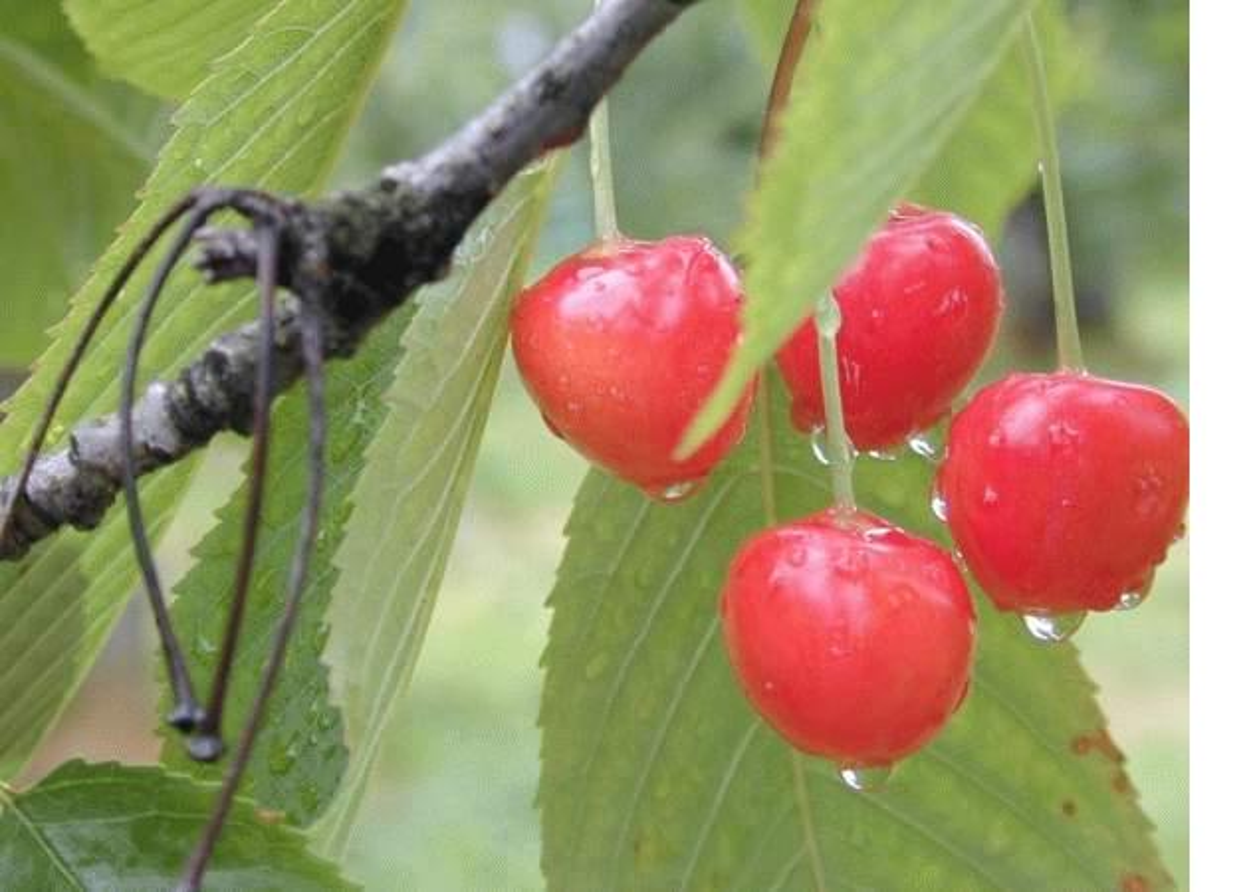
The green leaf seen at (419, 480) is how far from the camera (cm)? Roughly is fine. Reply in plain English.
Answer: It's 28 cm away.
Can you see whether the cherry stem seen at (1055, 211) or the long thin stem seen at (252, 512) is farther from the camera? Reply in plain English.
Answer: Farther: the cherry stem
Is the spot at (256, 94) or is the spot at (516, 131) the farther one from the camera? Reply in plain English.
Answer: The spot at (256, 94), by depth.
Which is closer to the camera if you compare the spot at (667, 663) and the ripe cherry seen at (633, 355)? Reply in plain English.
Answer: The ripe cherry seen at (633, 355) is closer.
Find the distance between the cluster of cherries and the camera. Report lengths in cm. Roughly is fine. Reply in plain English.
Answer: That's 29 cm.
